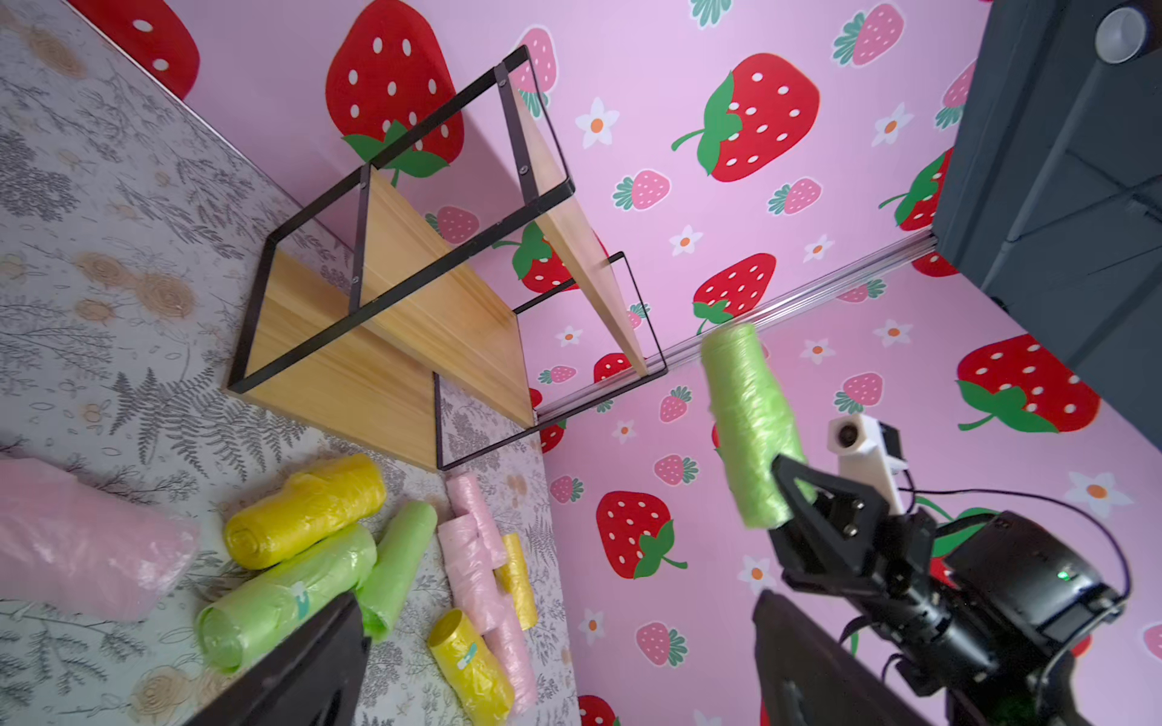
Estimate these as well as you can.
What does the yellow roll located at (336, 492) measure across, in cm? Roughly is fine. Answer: ~6 cm.
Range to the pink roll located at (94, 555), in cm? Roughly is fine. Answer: ~24 cm.
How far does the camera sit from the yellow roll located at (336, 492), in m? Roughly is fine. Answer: ~0.40 m.
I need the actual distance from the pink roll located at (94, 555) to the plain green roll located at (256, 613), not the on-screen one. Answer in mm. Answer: ~105 mm.
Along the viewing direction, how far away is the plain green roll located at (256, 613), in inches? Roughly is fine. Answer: ~12 in.
